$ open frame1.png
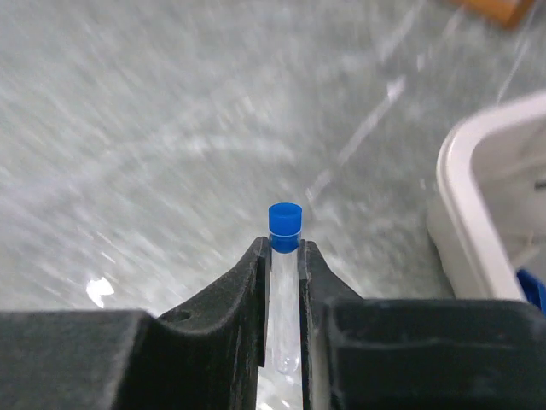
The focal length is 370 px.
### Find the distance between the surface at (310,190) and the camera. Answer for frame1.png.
0.327 m

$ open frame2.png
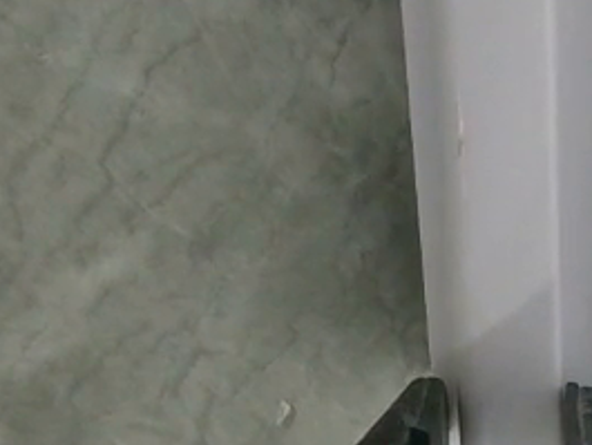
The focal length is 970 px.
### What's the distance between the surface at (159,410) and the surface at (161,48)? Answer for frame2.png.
0.059 m

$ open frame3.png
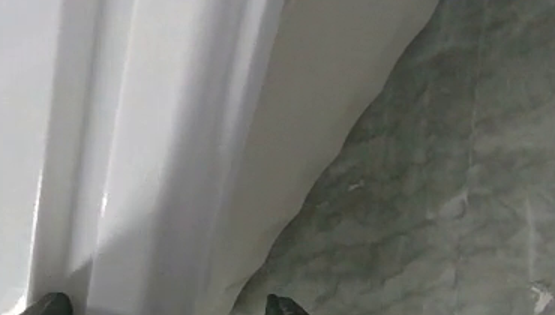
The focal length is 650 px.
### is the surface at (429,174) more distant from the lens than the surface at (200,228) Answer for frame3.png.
yes

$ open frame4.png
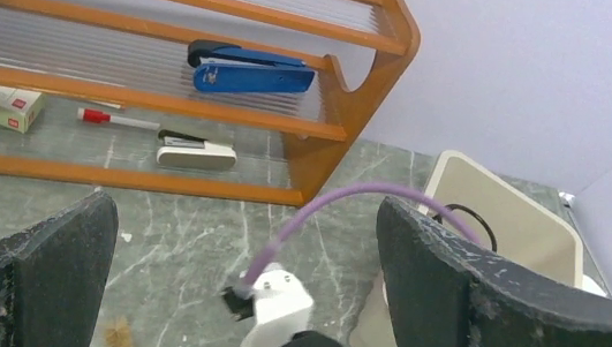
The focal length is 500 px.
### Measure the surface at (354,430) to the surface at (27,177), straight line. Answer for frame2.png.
0.064 m

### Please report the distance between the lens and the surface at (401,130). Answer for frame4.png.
0.866 m

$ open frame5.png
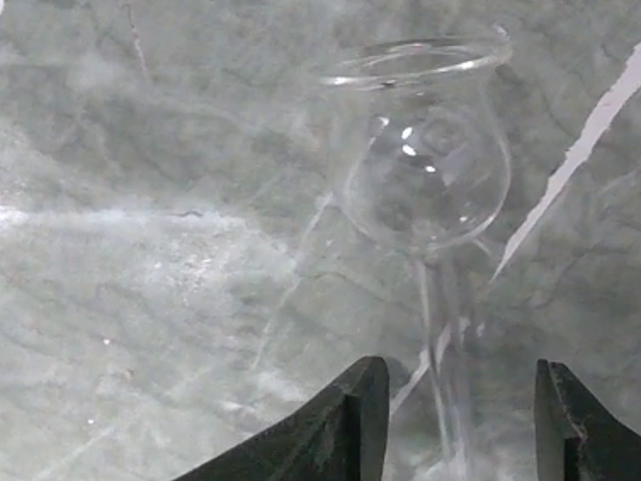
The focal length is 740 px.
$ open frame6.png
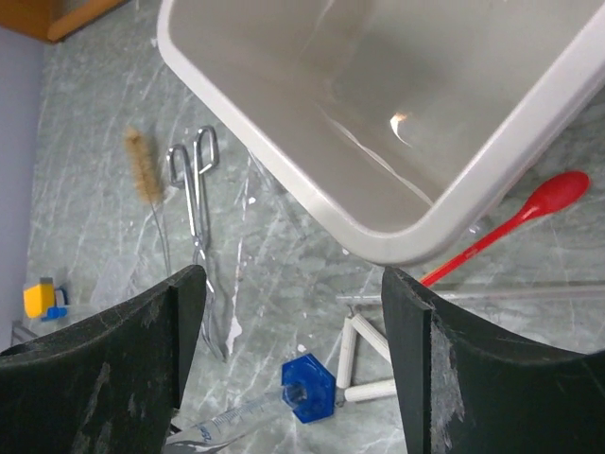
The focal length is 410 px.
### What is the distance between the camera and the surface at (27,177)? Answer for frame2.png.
0.162 m

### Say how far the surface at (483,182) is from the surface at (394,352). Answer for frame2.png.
0.033 m

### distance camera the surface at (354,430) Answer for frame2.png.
0.164 m

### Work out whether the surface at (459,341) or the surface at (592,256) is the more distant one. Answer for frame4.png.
the surface at (592,256)

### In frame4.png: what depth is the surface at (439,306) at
0.099 m

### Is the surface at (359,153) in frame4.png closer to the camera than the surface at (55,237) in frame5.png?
no

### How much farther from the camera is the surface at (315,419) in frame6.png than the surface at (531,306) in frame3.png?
0.098 m

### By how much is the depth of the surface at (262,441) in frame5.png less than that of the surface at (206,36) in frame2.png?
0.049 m

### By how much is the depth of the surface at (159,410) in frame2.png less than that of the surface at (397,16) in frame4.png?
0.358 m

